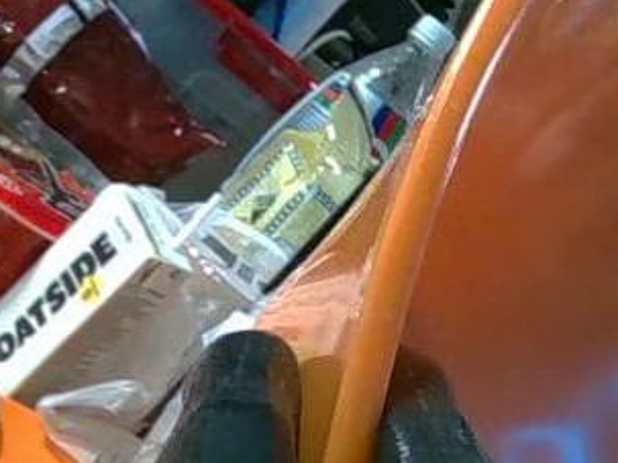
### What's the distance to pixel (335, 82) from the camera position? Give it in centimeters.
It's 56.1 cm away.

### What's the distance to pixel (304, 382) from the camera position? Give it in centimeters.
It's 8.3 cm away.

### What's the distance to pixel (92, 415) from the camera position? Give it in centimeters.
It's 35.8 cm away.

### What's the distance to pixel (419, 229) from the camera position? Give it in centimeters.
It's 7.6 cm away.

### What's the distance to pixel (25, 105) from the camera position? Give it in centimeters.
It's 48.0 cm away.

